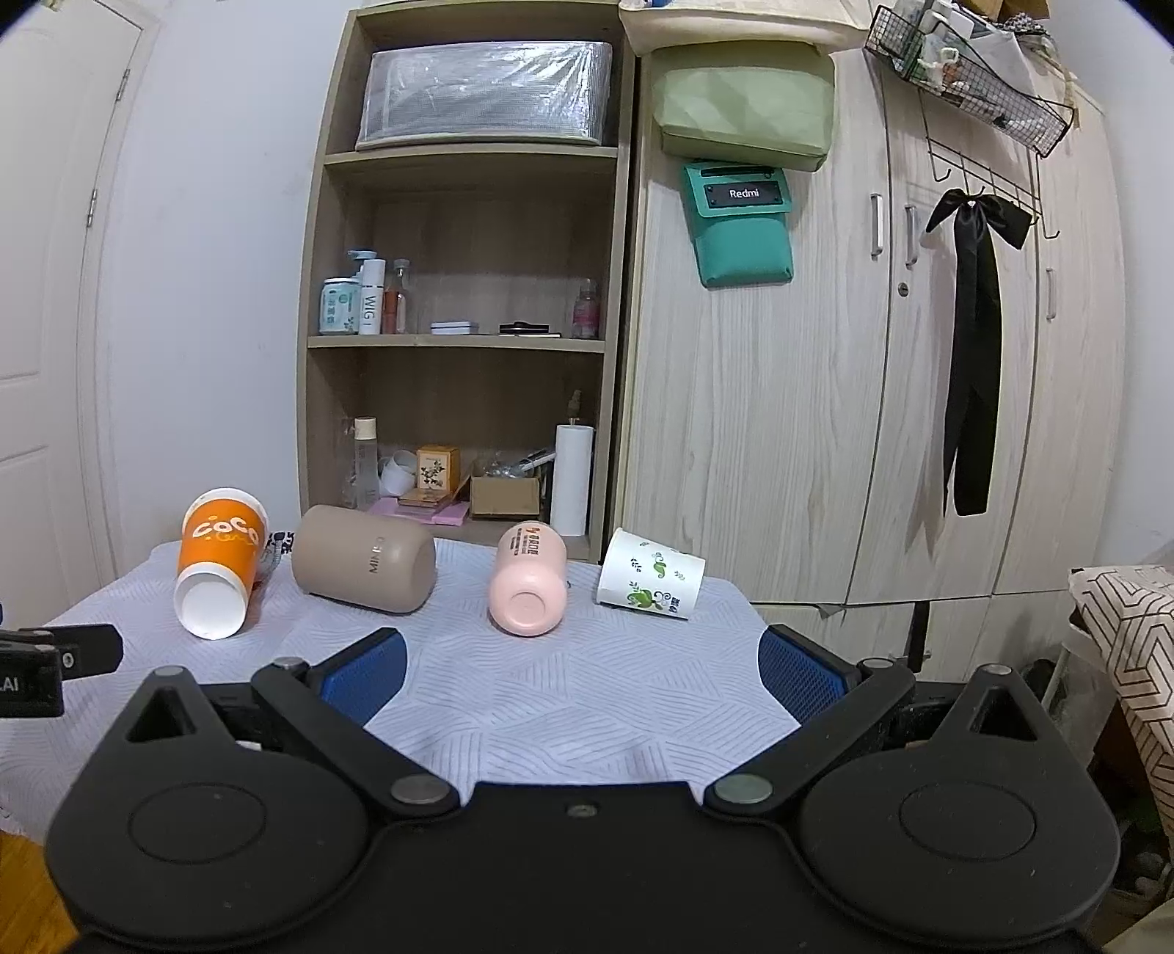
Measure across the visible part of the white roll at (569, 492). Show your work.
Real span ≈ 18.3 cm
Opposite edges: (566, 536), (575, 425)
Span in pixels = sqrt((575 - 566)^2 + (536 - 425)^2) = 111 px
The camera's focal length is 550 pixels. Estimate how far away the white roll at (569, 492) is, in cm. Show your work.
Distance = focal length * real span / span in pixels = 550 * 18.3 / 111 = 90.7 cm
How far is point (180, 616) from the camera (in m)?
0.321
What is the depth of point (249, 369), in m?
1.093
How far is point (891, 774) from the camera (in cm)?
5.1
